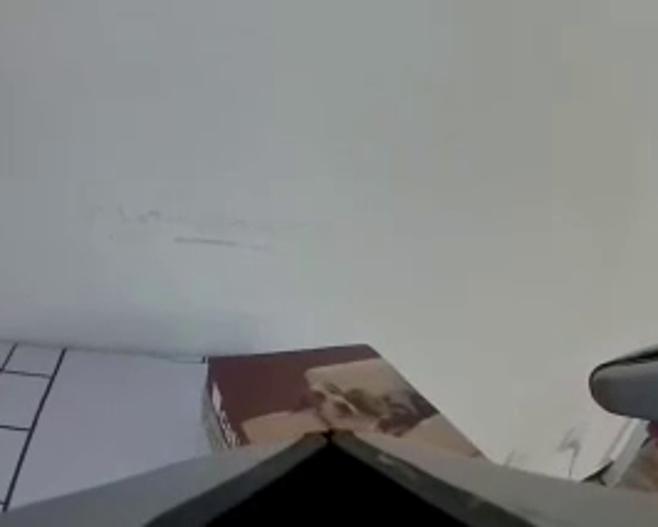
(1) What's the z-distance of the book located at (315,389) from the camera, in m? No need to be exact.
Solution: 0.28 m.
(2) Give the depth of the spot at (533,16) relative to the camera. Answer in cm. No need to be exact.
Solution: 39 cm.
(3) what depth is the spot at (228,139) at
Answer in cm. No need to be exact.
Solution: 32 cm.
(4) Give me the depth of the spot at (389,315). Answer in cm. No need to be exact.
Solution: 46 cm.
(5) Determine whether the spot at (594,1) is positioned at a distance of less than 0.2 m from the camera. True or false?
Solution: False.
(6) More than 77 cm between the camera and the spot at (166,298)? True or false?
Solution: False.
